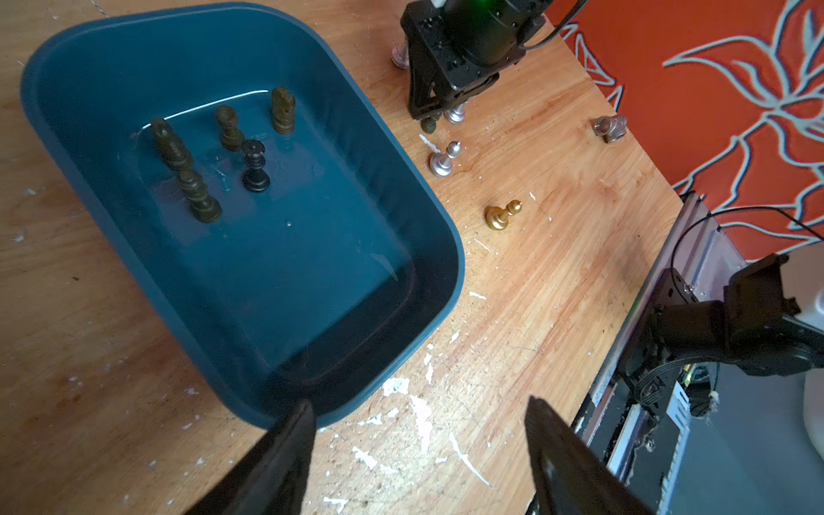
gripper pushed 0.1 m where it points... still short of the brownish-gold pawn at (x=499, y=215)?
yes

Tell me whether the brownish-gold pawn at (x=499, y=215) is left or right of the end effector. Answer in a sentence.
Horizontally, the brownish-gold pawn at (x=499, y=215) is offset from the gripper to the right.

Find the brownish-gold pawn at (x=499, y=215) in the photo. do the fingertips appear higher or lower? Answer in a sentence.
In the photo, the fingertips appear lower than the brownish-gold pawn at (x=499, y=215).

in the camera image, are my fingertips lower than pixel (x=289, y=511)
No.

